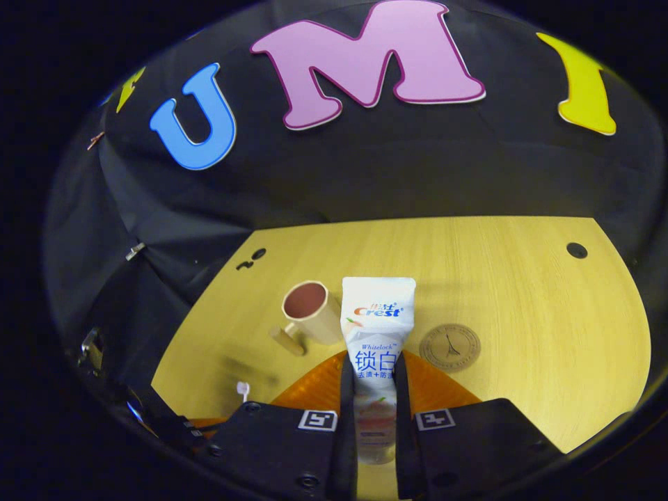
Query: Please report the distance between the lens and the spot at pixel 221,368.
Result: 37.8cm
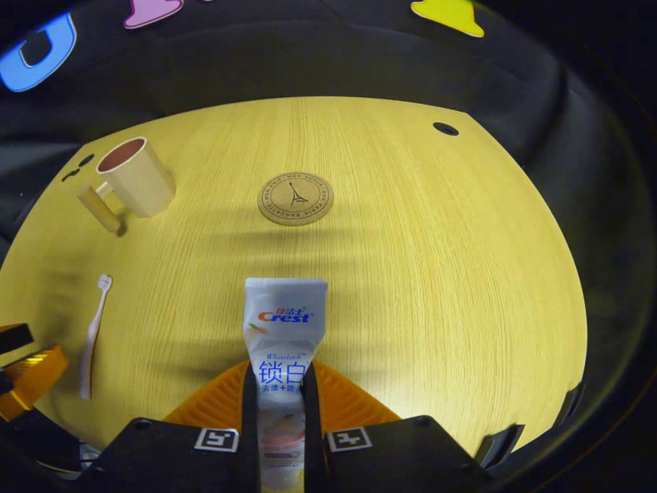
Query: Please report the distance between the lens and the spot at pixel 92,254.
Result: 23.5cm
